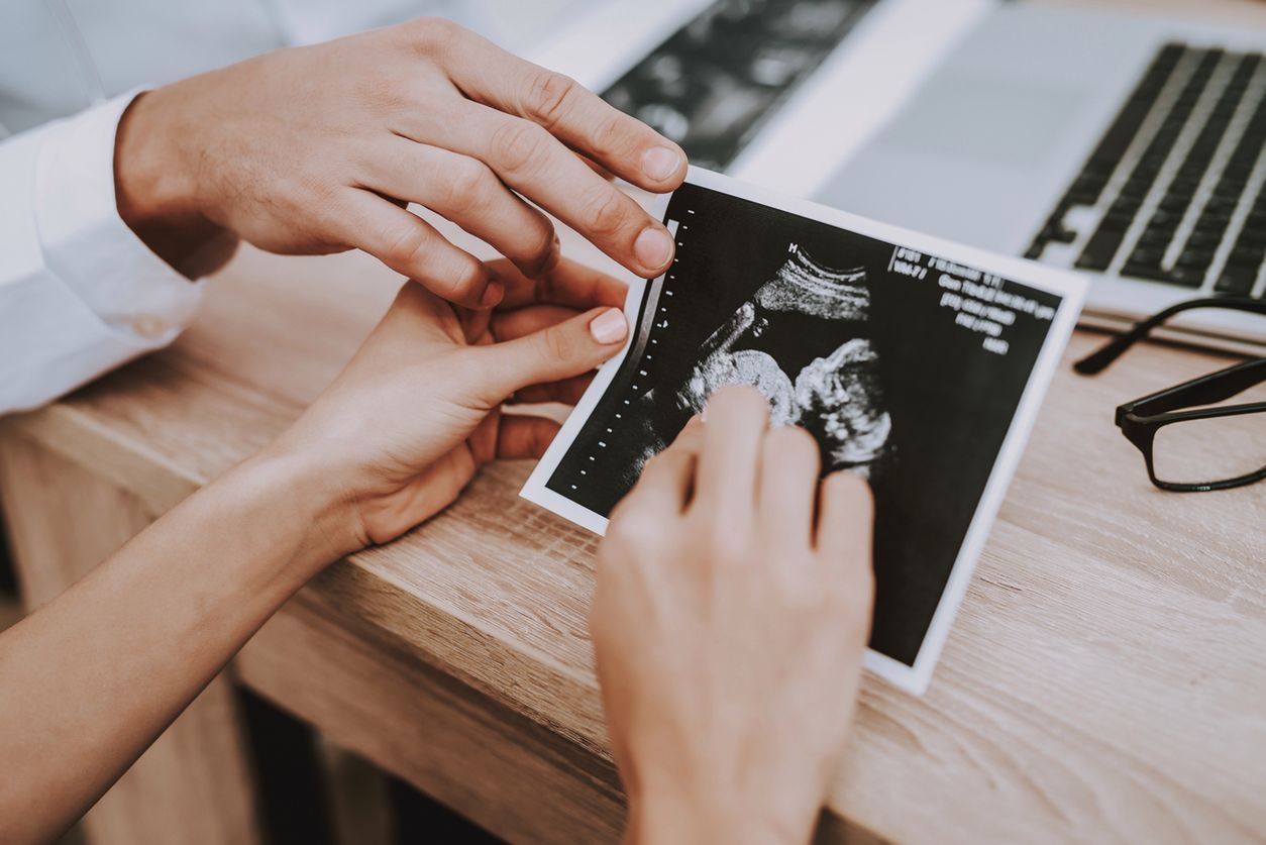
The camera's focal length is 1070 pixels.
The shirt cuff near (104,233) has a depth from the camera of 34.6 centimetres.
